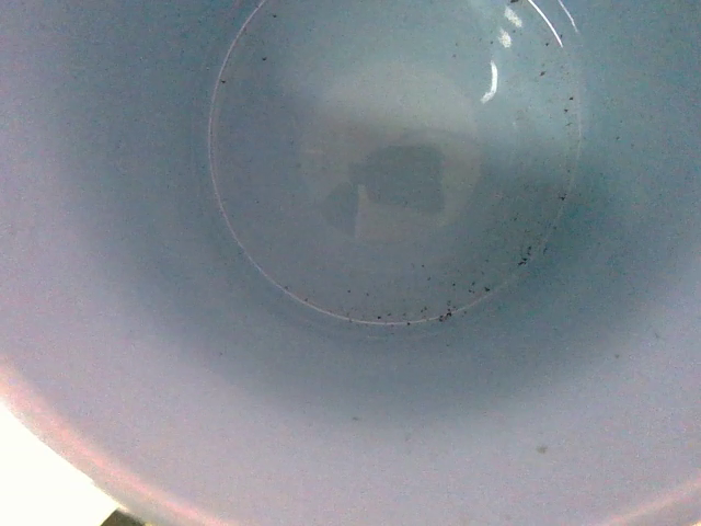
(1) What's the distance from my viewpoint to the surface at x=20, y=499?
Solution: Looks like 0.151 meters.
